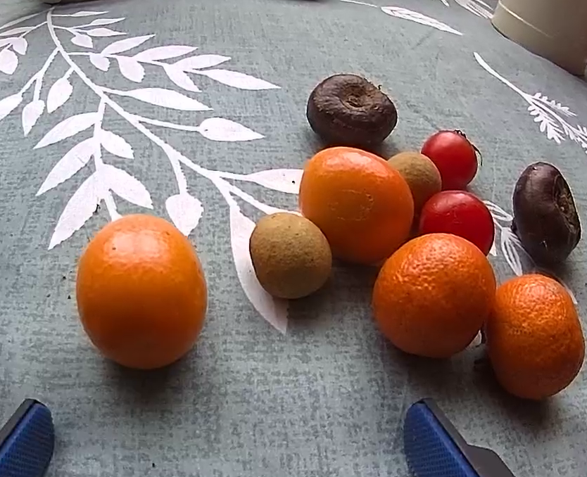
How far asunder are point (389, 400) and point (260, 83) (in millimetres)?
181

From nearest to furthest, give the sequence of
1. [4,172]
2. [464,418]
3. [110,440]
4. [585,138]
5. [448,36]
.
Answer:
[110,440] < [464,418] < [4,172] < [585,138] < [448,36]

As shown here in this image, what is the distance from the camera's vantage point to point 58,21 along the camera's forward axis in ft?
0.906

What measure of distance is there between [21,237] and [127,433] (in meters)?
0.089

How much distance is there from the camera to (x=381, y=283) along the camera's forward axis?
0.408 ft

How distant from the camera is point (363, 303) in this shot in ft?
0.475

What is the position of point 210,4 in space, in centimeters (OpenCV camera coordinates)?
(-5.9, -19.0, 30.8)

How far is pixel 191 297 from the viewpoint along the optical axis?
0.108 m

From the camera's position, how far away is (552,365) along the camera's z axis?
0.358ft

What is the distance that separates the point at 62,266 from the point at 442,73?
0.269 metres

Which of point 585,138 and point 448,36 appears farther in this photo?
point 448,36

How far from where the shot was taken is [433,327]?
11.4 cm

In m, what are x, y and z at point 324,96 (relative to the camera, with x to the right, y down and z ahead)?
(0.016, -0.066, 0.195)

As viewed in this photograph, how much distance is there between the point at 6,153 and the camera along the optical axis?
0.566 feet

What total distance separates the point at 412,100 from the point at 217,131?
122mm

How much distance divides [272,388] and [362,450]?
3.1 centimetres

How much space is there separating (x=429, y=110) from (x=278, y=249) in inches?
6.38

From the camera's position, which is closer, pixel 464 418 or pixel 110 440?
pixel 110 440

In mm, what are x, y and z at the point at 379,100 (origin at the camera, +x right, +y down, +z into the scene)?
(42, -66, 197)

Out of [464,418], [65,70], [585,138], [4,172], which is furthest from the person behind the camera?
[585,138]

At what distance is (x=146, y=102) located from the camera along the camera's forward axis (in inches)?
8.16

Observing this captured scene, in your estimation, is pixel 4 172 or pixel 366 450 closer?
pixel 366 450

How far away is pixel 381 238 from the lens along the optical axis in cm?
14.1
